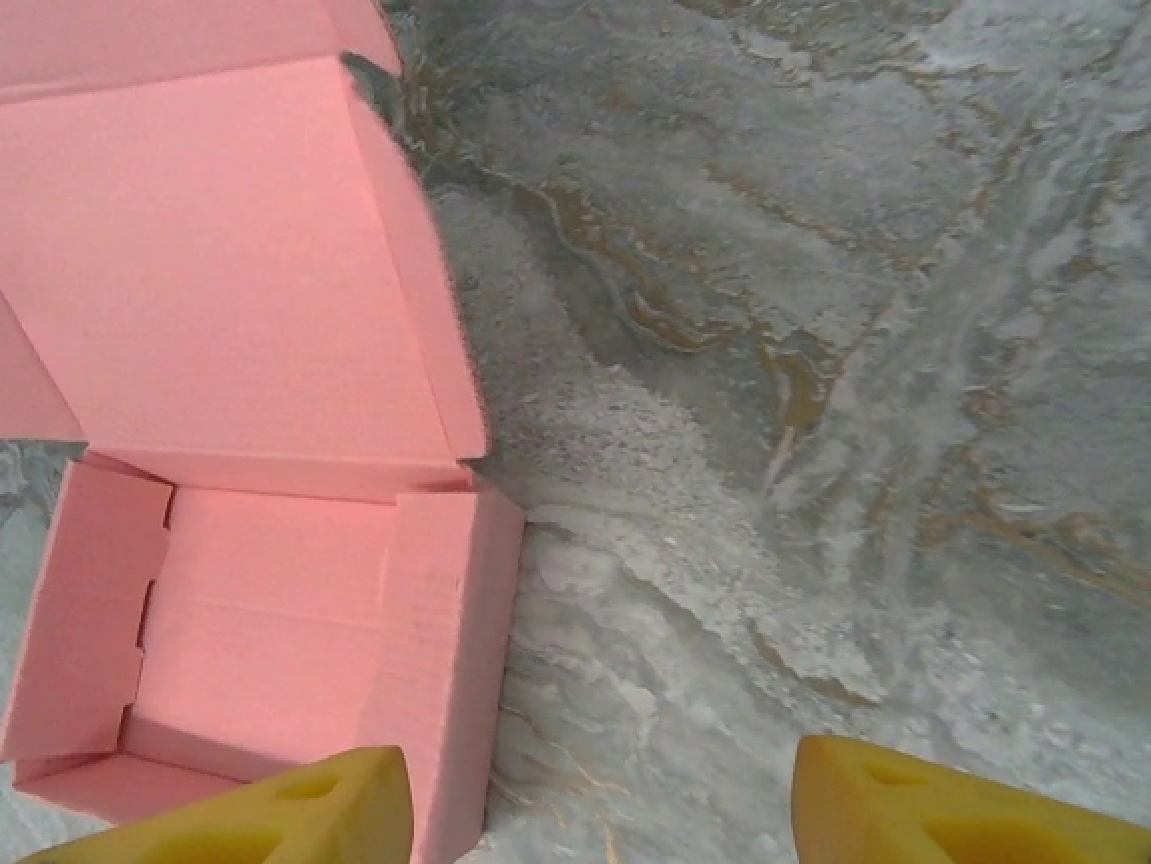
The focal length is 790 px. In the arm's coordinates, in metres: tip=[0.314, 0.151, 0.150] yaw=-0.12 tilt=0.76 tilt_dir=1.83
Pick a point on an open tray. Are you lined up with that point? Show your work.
Open tray: pixel (270, 645)
Going straight down, the gripper lands at: (764, 724)
Error right in the image ≈ -0.165 m
Error up in the image ≈ 0.025 m
Image right, in the arm's axes = (cos(yaw), sin(yaw)) = (cos(-0.12), sin(-0.12)) = (0.993, -0.120)
Image up, in the arm's axes = (-sin(yaw), cos(yaw)) = (0.120, 0.993)
Move = error right × image right + error up × image up = -0.165 × (0.993, -0.120) + 0.025 × (0.120, 0.993) = (-0.161, 0.045) m
Target = tip + move = (0.314, 0.151) + (-0.161, 0.045) = (0.153, 0.196) m
Length of the move = √((-0.161)² + 0.045²) = 0.167 m
Lined up (within 0.02 m)? 0.167 ≥ 0.02, so no
